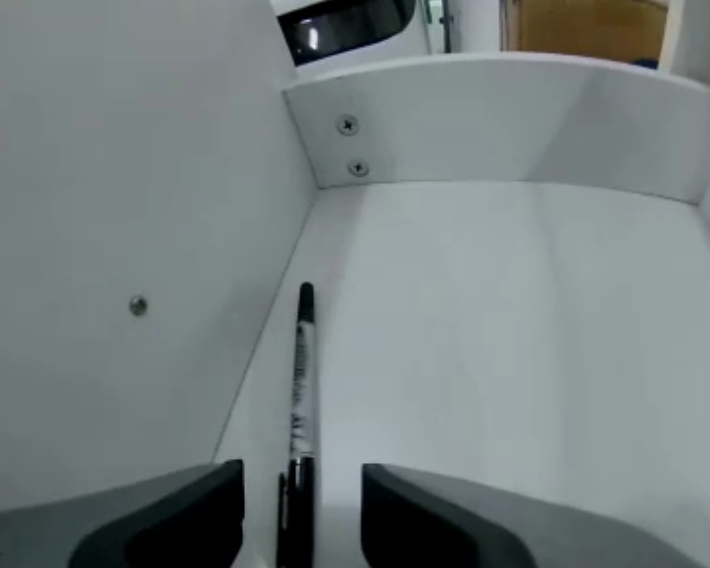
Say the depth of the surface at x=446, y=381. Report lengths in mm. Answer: 133 millimeters
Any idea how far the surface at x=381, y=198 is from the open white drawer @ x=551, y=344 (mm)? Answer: 138 millimeters
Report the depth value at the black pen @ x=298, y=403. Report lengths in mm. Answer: 130 millimeters
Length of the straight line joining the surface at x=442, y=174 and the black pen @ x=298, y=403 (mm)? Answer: 171 millimeters
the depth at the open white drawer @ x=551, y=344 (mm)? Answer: 135 millimeters
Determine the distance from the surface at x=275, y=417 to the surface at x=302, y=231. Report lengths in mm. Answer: 125 millimeters
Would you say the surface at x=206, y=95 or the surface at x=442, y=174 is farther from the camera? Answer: the surface at x=442, y=174
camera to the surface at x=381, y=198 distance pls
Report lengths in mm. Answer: 209 millimeters
